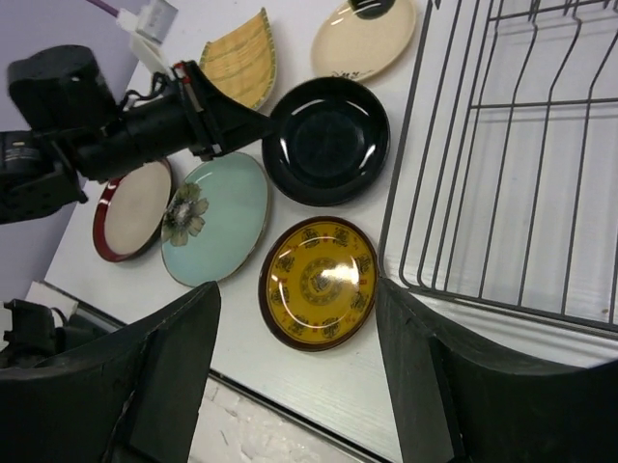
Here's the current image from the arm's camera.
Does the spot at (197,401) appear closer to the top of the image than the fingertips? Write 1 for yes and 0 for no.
0.
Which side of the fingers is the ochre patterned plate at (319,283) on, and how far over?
Something like 1.5 cm to the right.
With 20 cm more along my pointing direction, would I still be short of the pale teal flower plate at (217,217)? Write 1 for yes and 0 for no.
1
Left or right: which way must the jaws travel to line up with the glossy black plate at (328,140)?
The answer is right.
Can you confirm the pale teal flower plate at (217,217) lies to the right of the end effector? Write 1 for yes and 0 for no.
0
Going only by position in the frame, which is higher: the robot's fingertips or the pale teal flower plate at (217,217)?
The pale teal flower plate at (217,217) is higher in the frame.
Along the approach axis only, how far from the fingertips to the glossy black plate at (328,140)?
About 29.0 cm along the axis.
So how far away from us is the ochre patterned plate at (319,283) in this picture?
43.2 cm from the camera.
